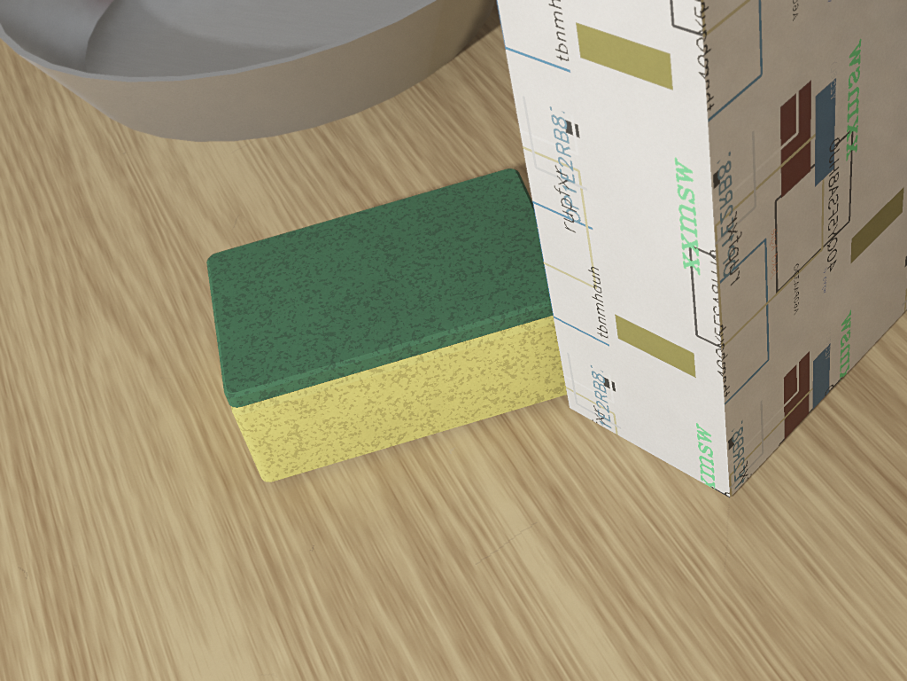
Q1. Pixel x=465, y=400 — depth? (Unit: centimeters)
A1. 38.4

Q2. Depth-wise, which is further back, the sponge seen at x=385, y=324 or pixel x=509, y=110?
A2. pixel x=509, y=110

Q3. What distance separates pixel x=169, y=394 from the camera? (Unit: centimeters)
A3. 42.6

Q4. Depth to pixel x=100, y=118, please. (Unit: centimeters)
A4. 55.6

Q5. For this image, determine the depth of pixel x=716, y=49. (Unit: centimeters)
A5. 26.2

Q6. Range to pixel x=877, y=439? (Unit: centimeters)
A6. 36.1

Q7. dist pixel x=877, y=439 to the sponge seen at x=385, y=324? (Unit: centimeters)
A7. 14.0

